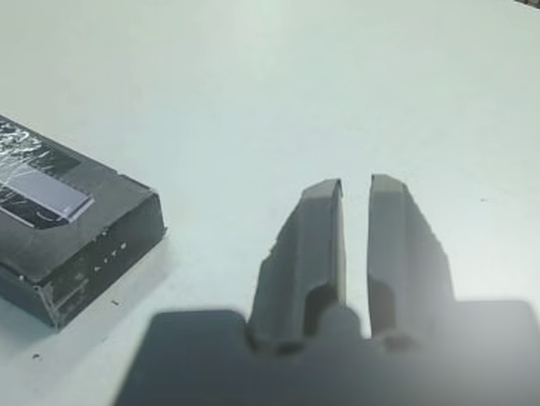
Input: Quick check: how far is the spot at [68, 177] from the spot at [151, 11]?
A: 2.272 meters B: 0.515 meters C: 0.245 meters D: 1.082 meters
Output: C
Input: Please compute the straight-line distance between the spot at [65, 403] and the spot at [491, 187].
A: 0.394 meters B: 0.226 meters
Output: B
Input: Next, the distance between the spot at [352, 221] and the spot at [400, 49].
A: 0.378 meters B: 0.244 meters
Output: B
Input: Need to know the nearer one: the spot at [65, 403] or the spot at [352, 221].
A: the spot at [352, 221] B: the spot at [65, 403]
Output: B
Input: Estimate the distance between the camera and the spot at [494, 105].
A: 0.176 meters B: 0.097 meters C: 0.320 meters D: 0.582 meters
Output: C
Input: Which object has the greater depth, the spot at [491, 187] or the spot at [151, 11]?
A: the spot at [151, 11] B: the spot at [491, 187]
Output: A
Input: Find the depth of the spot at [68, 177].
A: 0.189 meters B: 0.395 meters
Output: A
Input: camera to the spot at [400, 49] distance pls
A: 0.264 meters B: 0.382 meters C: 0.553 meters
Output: B
